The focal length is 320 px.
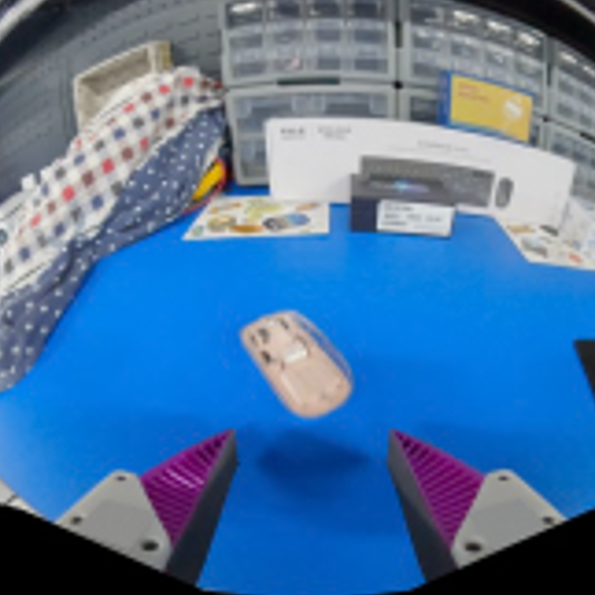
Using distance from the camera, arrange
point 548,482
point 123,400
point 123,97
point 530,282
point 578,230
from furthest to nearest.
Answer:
point 123,97 → point 578,230 → point 530,282 → point 123,400 → point 548,482

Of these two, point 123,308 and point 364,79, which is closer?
point 123,308

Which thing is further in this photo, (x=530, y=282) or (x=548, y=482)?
(x=530, y=282)

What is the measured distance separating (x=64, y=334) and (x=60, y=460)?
174 mm

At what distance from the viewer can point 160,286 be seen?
0.368 metres

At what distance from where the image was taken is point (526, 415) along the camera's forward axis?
7.83 inches

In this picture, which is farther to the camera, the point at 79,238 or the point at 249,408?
the point at 79,238

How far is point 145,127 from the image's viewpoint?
42.2 cm

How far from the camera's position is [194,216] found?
514 mm

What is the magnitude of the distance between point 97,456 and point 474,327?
0.358m

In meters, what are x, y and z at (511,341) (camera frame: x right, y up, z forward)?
(0.208, -0.041, 0.262)

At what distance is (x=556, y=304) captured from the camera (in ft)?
0.972

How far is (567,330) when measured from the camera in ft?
0.861

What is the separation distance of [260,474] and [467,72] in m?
0.611

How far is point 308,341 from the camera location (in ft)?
0.846

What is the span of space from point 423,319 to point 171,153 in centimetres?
44.3

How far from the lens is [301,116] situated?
1.575 ft

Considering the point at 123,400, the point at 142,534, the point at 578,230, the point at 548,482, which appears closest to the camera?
the point at 142,534

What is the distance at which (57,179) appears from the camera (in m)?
0.349

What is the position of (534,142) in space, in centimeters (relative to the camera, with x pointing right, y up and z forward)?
(42.6, 29.0, 41.4)

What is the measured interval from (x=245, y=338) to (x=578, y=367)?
0.334 meters

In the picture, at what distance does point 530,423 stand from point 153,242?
523mm

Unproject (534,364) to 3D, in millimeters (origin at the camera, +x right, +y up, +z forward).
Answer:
(220, -60, 237)
